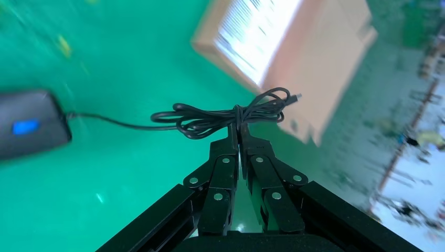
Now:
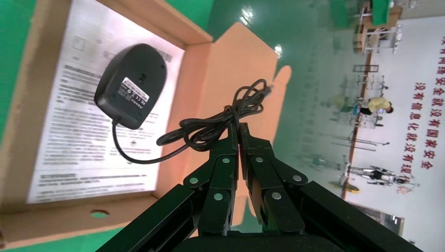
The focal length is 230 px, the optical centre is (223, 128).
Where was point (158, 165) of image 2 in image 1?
[263, 69]
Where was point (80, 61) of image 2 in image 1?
out of view
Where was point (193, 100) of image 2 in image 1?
[305, 25]
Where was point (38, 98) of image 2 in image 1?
out of view
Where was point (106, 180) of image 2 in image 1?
[237, 60]
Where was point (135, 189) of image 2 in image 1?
[247, 79]
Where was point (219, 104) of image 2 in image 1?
[320, 36]
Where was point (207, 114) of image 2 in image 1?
[311, 39]
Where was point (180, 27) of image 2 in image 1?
out of view
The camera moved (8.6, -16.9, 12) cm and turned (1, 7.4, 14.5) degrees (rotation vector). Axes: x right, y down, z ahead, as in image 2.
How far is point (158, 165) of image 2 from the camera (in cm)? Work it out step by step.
Same point in image 1: (263, 69)
Lens distortion: small
Corrected for the turn = (263, 69) rotated by (-1, -7.4, -14.5) degrees = (218, 69)
Parallax in y = 69 - 165 = -96 px
Pixels from centre = 69 - 128 = -59 px
Depth = (focal length * move down - pixels from centre * move ahead) / parallax = (230 * (-16.9) - (-59) * 12) / (-96) = (-3887 - (-708)) / (-96) = -3179 / (-96) = 33.1 cm
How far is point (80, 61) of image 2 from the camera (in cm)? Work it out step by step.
Same point in image 1: out of view, so can't triangulate
Depth by eye ~ 23.5 cm
